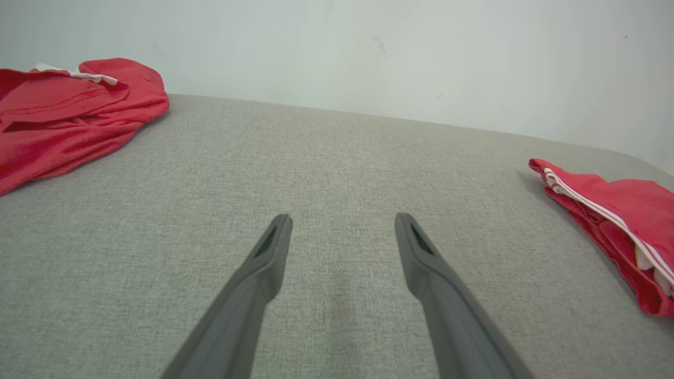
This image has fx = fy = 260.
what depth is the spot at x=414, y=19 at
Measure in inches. 19.5in
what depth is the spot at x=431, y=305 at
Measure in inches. 2.8in
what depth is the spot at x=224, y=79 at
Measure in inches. 21.2in
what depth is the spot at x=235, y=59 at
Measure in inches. 20.3in
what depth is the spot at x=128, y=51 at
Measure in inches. 19.5in
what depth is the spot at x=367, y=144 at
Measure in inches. 11.9in
